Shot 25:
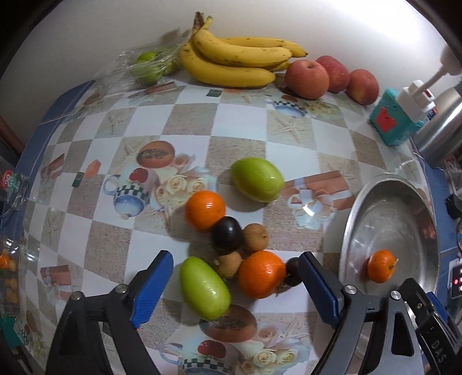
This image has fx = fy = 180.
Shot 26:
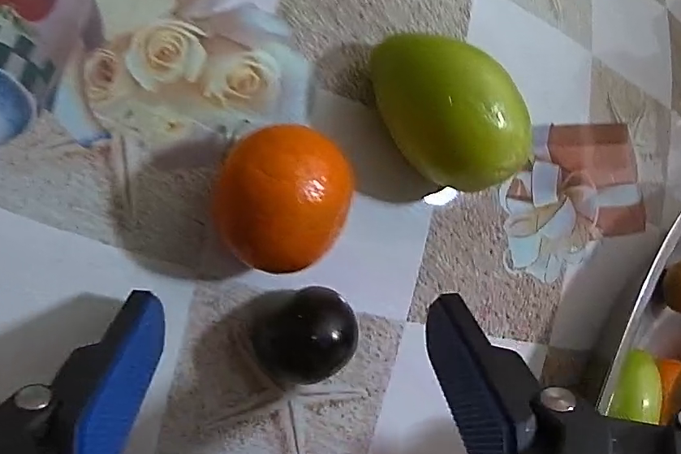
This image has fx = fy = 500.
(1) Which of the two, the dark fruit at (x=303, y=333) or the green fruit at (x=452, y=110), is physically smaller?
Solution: The dark fruit
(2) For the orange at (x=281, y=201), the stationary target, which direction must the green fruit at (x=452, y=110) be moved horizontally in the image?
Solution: Left
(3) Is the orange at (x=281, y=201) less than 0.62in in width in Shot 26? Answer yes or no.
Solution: No
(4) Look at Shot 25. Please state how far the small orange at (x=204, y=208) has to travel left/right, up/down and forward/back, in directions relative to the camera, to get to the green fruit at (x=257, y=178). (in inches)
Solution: 1.7in to the right / 1.0in up / 0.3in forward
